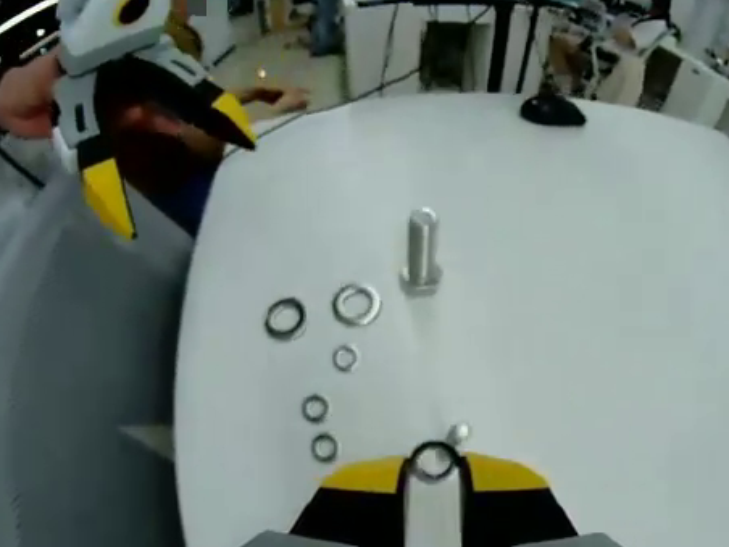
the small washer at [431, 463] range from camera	17 centimetres
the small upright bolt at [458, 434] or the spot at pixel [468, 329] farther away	The spot at pixel [468, 329]
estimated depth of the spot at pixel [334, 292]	27 centimetres
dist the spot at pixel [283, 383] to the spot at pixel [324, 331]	5 centimetres
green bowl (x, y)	Green bowl not found
